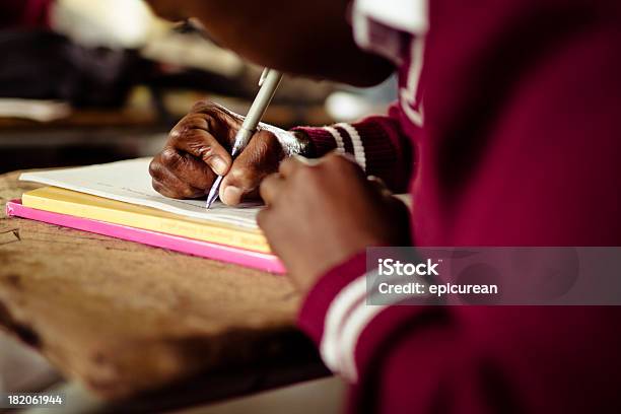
Depth estimate for the spot at (x=365, y=307), please.
Answer:
70.0 centimetres
What is the depth value of the pink notebook cover located at (x=152, y=238)?
Answer:
87.7 centimetres
Say whether the white notebook page located at (x=139, y=190) sits closer to the lens than the spot at (x=602, y=238) does.
Answer:
Nope
Depth to the pen located at (x=250, y=122), please.
Answer:
97.9 centimetres
50 centimetres — is the spot at (x=588, y=49) closer than that to the camera?
Answer:
Nope
